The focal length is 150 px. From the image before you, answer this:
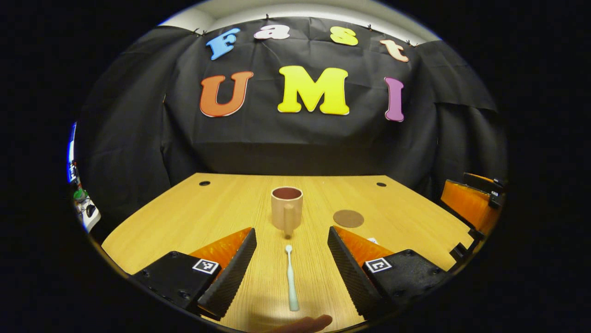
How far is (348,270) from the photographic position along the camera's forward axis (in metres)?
0.074

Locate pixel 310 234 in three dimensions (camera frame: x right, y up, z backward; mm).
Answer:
(40, -172, -316)

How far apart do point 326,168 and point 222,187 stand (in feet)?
1.575

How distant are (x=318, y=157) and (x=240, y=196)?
1.289ft

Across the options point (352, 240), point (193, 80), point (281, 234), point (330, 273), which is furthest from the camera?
point (193, 80)

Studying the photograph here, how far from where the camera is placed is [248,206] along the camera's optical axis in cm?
42.9

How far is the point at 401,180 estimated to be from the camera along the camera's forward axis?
721 millimetres

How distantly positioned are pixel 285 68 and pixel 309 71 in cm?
11.7

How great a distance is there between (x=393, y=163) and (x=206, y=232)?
90.1 cm

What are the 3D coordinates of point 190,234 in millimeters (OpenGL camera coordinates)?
(-247, -175, -257)

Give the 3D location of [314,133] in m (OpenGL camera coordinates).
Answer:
(0.092, 0.185, -0.636)

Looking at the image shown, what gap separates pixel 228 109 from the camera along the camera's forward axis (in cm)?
59.0

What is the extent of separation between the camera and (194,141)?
0.611m

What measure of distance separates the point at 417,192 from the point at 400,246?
2.607 ft

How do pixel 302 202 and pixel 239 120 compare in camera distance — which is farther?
pixel 239 120

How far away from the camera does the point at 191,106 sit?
1.835 ft

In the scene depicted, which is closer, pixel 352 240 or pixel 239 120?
pixel 352 240

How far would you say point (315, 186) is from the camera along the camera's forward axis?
1.980 feet

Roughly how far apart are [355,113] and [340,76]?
0.764 ft

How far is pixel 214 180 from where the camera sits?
602 mm

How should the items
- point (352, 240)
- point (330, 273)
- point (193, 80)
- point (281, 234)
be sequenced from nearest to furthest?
point (352, 240)
point (330, 273)
point (281, 234)
point (193, 80)

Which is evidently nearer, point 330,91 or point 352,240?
point 352,240

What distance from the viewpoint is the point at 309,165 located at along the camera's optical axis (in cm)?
68.6
